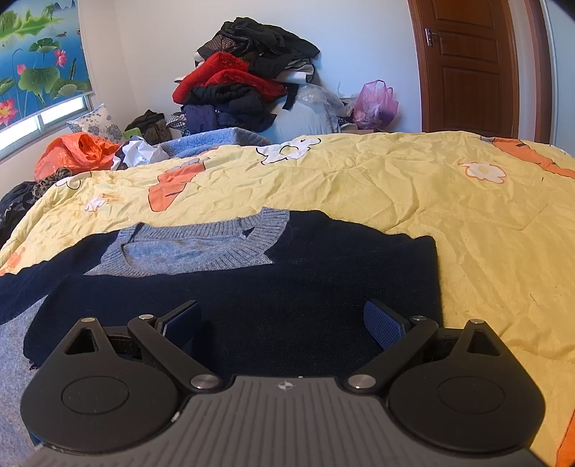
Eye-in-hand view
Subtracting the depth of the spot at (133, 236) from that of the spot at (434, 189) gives -0.040 m.
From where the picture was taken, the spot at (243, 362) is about 0.119 m away.
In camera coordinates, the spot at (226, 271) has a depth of 0.188 m.
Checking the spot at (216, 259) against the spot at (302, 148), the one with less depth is the spot at (216, 259).
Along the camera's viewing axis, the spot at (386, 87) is 1.458 m out.
